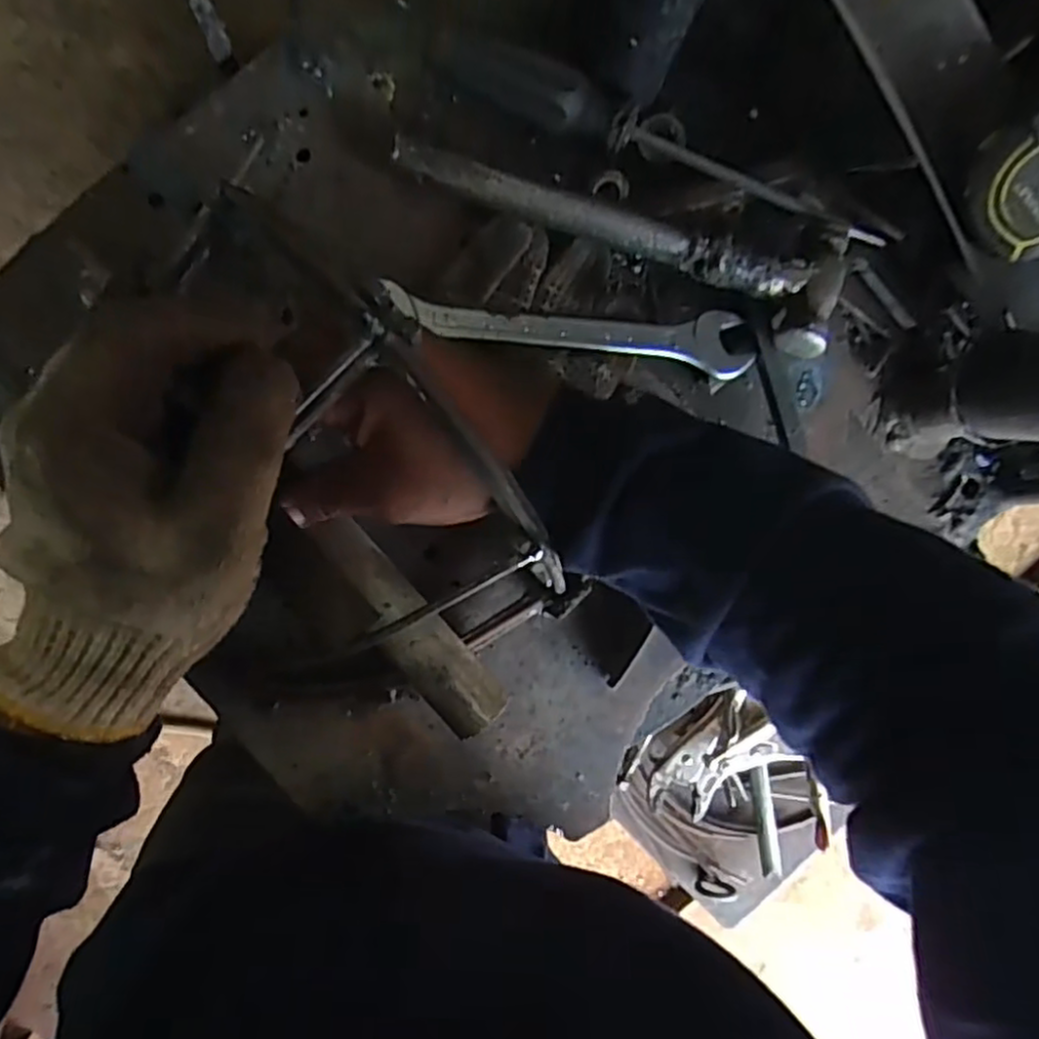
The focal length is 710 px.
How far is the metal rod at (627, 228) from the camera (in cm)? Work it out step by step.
Edges: (391, 156), (801, 287)
Real size ≈ 21.9 cm
Apparent size = sqrt((801 - 391)^2 + (287 - 156)^2) = 430 px
Depth = focal length * real size / apparent size = 710 * 21.9 / 430 = 36.2 cm
